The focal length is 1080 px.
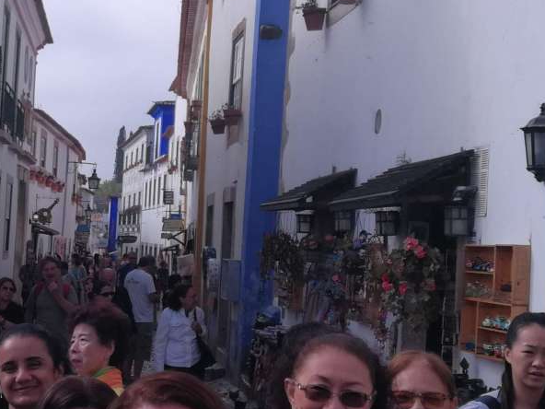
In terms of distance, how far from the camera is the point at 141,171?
195ft

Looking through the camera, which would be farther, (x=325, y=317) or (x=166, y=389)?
(x=325, y=317)

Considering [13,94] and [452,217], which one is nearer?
[452,217]

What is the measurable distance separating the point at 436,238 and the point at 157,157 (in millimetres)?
43148

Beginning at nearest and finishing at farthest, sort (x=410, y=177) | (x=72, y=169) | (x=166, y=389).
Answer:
(x=166, y=389), (x=410, y=177), (x=72, y=169)

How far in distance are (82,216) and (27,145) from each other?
105 feet

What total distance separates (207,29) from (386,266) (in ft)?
49.0

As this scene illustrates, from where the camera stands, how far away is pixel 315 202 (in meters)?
11.4

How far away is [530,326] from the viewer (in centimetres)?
451

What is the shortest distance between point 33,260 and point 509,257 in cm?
2573

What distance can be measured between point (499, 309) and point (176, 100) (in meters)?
33.9

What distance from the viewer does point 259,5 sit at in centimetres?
1550

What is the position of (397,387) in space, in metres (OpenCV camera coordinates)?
(0.43, 0.63, 3.77)

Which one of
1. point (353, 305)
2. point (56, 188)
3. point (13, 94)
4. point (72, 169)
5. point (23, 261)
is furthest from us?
point (72, 169)

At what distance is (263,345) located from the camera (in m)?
12.4

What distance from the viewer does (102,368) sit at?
4998mm

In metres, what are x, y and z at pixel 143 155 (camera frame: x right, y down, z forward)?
(-7.15, -2.72, 59.76)

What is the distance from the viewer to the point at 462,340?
8197 mm

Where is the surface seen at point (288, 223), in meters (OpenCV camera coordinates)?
(0.21, 0.25, 14.35)

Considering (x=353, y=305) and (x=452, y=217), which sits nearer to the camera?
(x=452, y=217)

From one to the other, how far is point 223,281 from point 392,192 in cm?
915

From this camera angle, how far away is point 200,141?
23.6m

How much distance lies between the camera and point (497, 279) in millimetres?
7661
